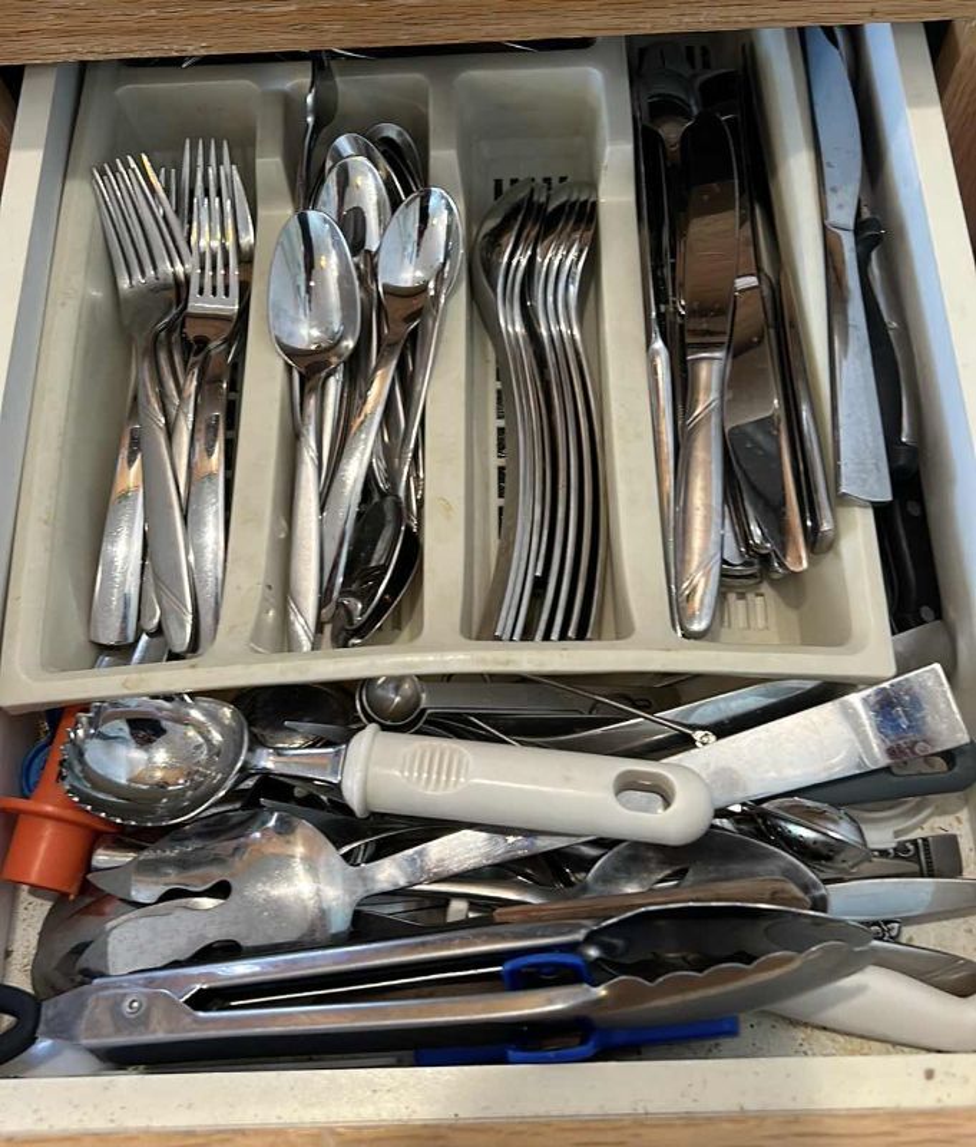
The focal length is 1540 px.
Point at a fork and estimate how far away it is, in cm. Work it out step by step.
Position in the image: (214, 377)
Endpoints: (205, 648), (222, 145)
Apparent size = √((222 - 205)² + (648 - 145)²) = 503 px
Physical size ≈ 19.2 cm
Distance from the camera = focal length × physical size / apparent size = 1540 × 19.2 / 503 = 58.8 cm
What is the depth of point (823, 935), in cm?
45.7
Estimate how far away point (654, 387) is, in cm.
57.4
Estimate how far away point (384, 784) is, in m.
0.495
